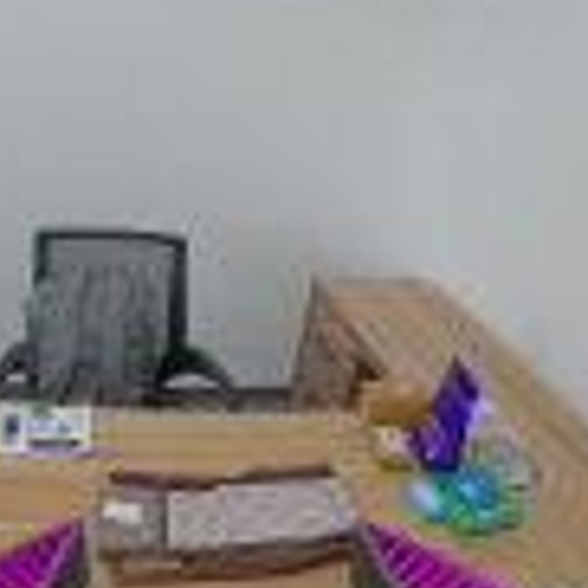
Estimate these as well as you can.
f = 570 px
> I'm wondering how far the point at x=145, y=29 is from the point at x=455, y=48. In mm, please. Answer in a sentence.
The direct distance between the point at x=455, y=48 and the point at x=145, y=29 works out to 1082 millimeters.
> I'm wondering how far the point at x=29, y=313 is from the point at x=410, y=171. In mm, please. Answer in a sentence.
The direct distance between the point at x=410, y=171 and the point at x=29, y=313 works out to 1499 millimeters.
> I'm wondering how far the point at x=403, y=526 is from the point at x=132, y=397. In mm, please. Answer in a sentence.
The direct distance between the point at x=132, y=397 and the point at x=403, y=526 works out to 772 millimeters.
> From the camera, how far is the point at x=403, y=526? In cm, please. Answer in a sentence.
Seen from the camera, the point at x=403, y=526 lies at a depth of 82.5 centimeters.
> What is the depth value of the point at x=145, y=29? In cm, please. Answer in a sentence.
From the lens, the point at x=145, y=29 is about 169.9 centimeters away.
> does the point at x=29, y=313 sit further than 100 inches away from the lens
No
